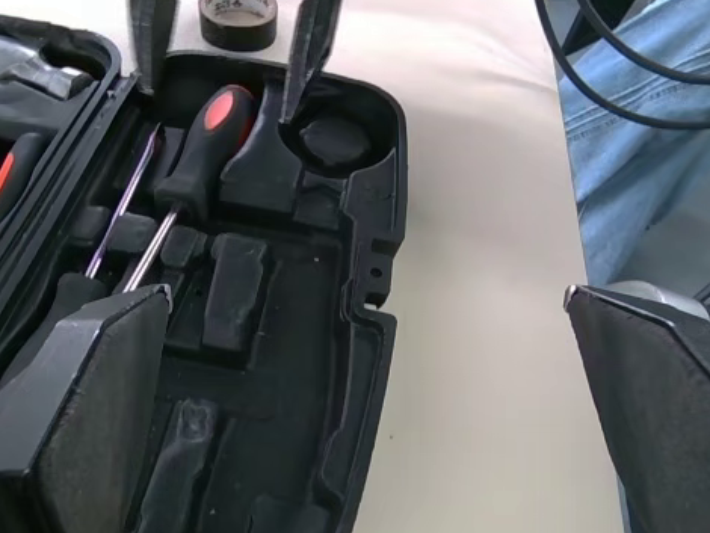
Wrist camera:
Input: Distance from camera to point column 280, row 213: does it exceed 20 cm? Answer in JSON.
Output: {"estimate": true}
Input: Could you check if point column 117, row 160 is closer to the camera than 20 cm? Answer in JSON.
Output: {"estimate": false}
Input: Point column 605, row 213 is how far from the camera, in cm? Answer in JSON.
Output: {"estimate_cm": 91}
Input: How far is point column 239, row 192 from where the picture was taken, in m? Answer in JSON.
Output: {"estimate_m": 0.26}
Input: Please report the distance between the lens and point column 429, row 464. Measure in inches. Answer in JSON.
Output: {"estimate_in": 9}
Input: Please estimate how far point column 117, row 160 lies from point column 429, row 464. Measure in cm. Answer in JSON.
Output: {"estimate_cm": 19}
